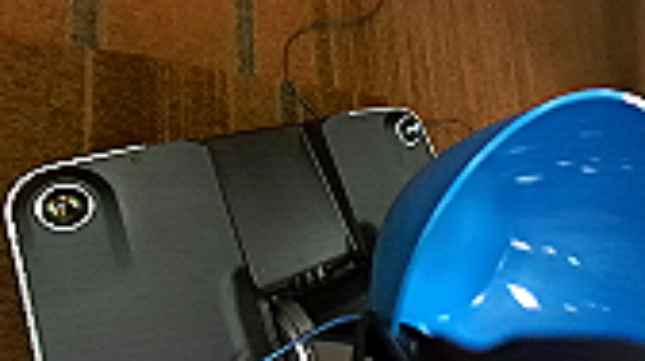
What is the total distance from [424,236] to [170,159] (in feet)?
1.340

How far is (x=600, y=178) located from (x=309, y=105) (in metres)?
0.768

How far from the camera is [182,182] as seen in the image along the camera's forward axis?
0.455 metres

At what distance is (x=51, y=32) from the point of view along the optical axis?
0.639 meters

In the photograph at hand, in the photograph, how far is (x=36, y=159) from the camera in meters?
0.597

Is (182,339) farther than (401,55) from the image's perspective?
No

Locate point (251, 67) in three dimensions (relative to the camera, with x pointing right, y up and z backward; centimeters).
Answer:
(-17.0, 27.3, -83.5)

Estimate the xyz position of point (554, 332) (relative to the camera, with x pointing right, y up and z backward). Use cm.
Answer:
(11.8, -7.7, -17.7)

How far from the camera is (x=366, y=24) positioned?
3.446 ft

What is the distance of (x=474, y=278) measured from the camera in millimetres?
187

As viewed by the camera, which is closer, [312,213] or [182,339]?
[182,339]

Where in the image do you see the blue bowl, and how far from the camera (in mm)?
(539, 232), 184 mm

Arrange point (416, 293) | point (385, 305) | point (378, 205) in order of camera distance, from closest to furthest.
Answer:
point (385, 305) → point (416, 293) → point (378, 205)

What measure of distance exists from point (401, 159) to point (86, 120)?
1.917 feet

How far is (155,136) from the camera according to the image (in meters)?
0.700

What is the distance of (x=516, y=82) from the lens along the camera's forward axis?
143.1cm

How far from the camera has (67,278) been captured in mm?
379

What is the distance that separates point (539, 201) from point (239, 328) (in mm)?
362
